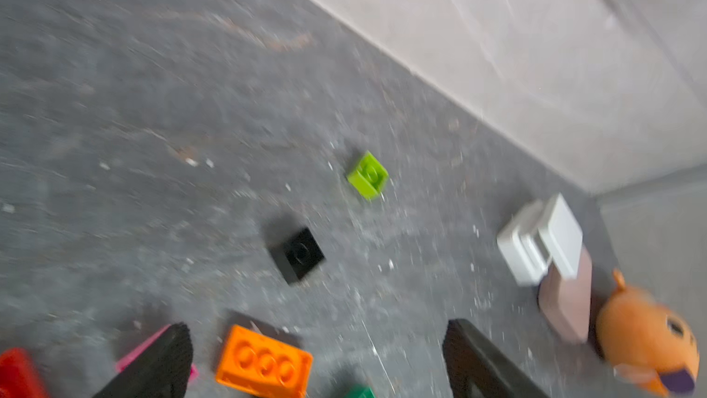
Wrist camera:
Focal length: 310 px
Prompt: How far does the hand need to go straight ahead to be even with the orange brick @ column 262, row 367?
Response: 72mm

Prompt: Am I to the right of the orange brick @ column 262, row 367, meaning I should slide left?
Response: yes

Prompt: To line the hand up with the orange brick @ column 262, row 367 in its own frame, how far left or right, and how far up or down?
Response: left by 39mm; down by 125mm

